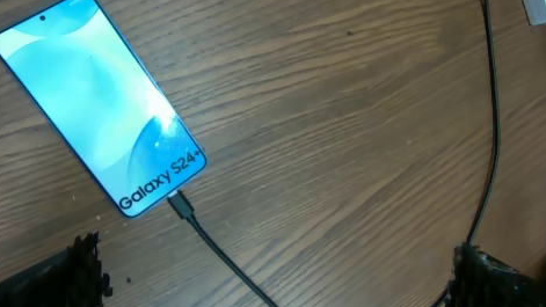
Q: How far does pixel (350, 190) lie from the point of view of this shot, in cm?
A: 35.5
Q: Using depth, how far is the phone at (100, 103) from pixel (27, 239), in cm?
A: 10.7
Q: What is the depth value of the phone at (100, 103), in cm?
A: 27.3
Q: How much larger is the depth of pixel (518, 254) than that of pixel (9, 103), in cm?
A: 17.3
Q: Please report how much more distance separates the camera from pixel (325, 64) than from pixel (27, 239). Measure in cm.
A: 7.0
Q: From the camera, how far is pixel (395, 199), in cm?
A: 37.2
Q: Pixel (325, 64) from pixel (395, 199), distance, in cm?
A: 15.0
